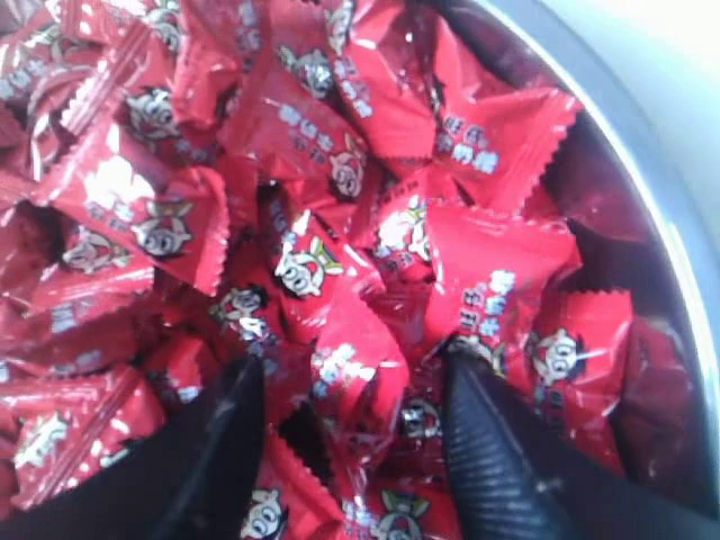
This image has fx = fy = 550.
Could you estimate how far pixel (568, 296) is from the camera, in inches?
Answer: Pixel (568, 296) sits about 4.9in away.
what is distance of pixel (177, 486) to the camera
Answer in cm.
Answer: Estimated at 7.0cm.
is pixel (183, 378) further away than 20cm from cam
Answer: No.
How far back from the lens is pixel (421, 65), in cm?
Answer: It's 11.9cm away.
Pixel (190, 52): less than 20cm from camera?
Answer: Yes.
